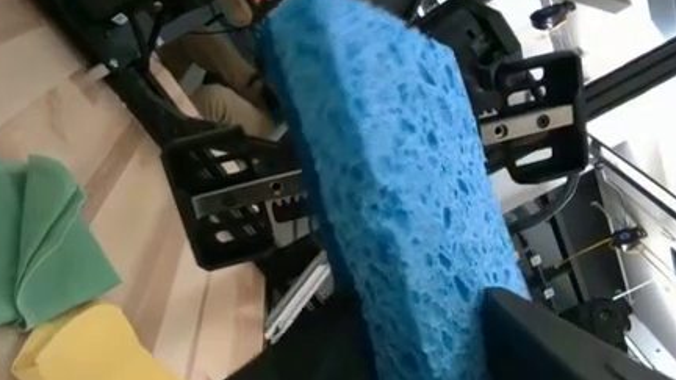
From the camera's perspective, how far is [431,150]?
106 millimetres

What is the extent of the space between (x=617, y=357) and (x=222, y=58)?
2145 mm

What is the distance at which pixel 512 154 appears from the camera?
0.23 metres

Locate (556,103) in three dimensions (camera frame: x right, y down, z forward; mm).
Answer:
(96, -38, 217)

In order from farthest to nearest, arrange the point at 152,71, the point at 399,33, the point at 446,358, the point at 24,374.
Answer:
the point at 152,71 > the point at 24,374 > the point at 399,33 > the point at 446,358

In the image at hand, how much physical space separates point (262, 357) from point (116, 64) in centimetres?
56.2

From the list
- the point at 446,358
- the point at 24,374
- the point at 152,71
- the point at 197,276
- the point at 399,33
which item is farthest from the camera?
the point at 152,71

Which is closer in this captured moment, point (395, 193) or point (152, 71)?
point (395, 193)

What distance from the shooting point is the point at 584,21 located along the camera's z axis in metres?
3.53

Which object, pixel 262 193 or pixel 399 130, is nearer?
pixel 399 130

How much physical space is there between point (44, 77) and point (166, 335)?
255mm

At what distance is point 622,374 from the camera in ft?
0.20

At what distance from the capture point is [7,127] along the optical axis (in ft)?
1.30

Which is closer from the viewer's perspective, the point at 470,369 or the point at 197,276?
the point at 470,369

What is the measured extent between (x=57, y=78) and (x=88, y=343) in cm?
27.8

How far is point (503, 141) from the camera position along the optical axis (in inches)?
8.89

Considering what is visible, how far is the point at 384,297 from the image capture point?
0.09 m

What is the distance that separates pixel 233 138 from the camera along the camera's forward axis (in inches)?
8.51

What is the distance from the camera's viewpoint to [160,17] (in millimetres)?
572

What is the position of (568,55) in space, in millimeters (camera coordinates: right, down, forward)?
(99, -58, 214)

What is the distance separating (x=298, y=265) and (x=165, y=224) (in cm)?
21.4

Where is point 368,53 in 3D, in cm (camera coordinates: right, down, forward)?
(0.6, -2.6, 10.0)
